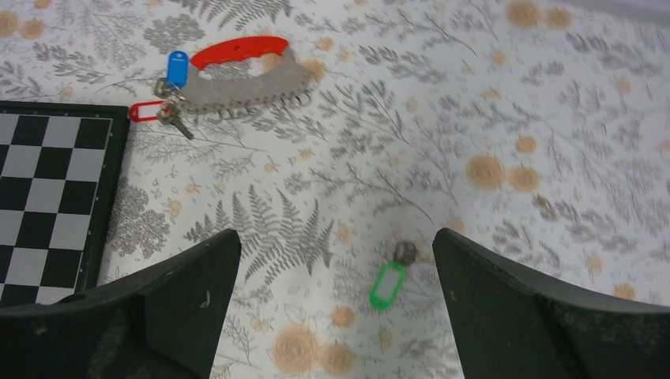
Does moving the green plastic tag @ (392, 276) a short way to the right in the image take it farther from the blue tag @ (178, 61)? Yes.
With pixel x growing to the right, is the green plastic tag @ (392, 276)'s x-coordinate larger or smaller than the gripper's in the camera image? Larger.
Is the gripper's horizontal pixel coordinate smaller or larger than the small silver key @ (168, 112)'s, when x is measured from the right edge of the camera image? Smaller.
